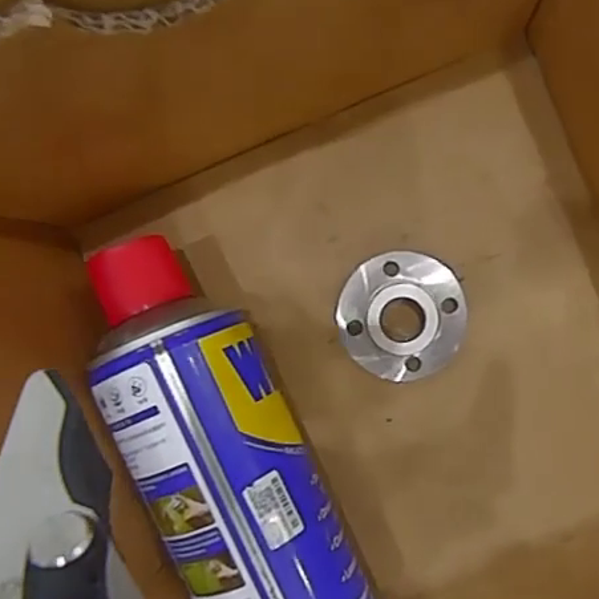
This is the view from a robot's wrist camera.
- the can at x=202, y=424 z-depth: 22.2 centimeters.
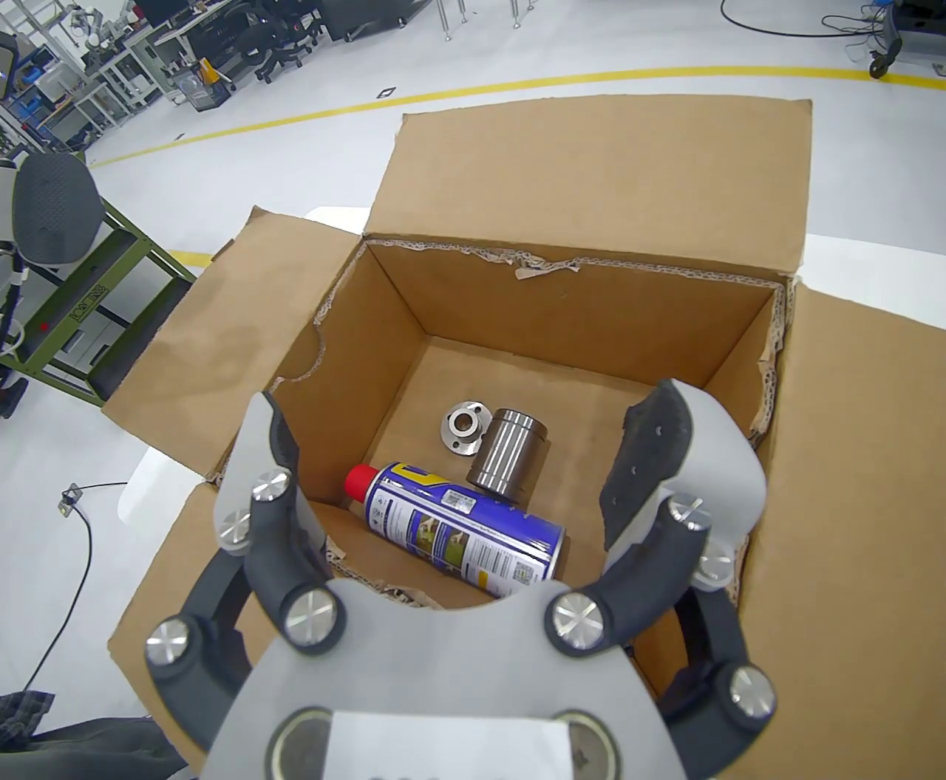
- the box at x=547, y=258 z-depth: 24.2 centimeters.
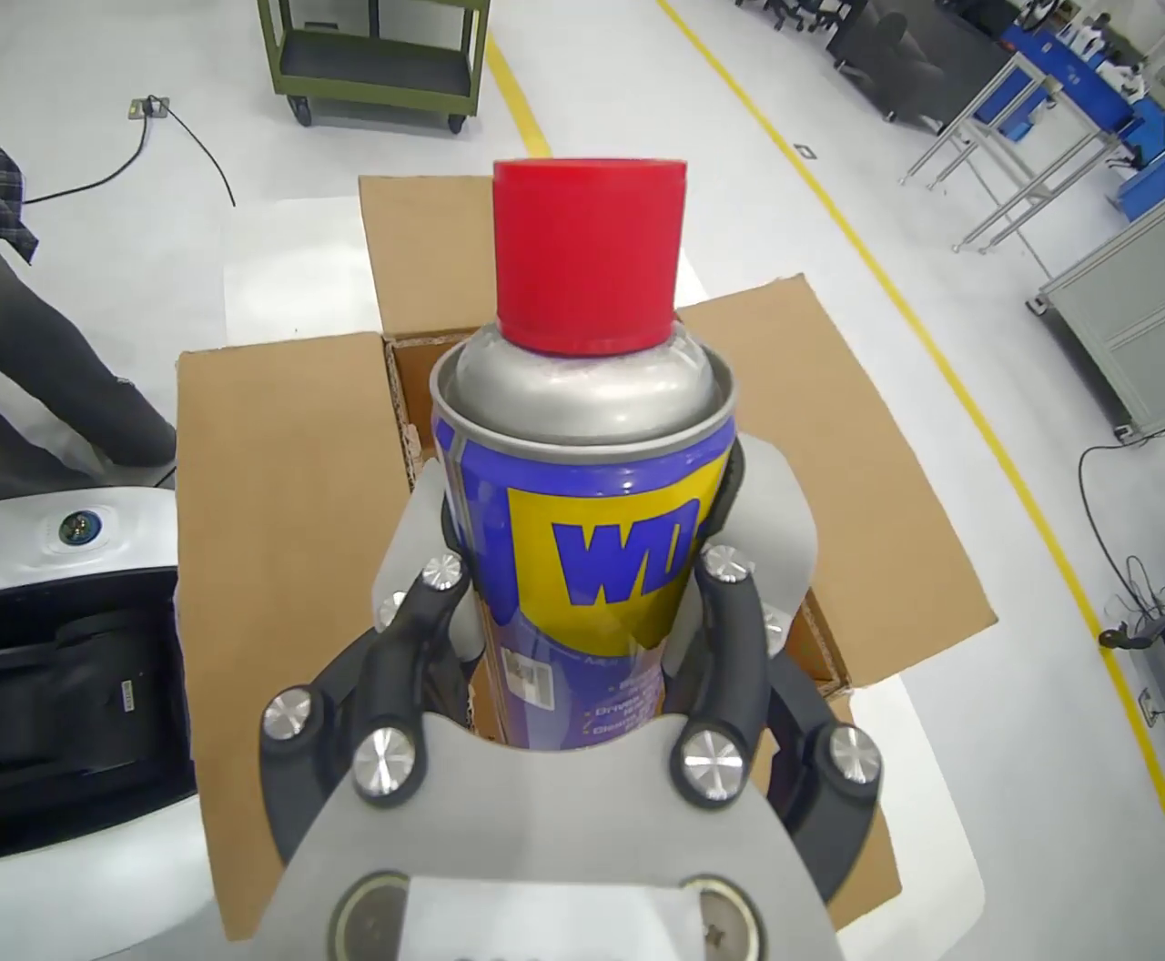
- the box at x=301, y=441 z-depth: 24.7 centimeters.
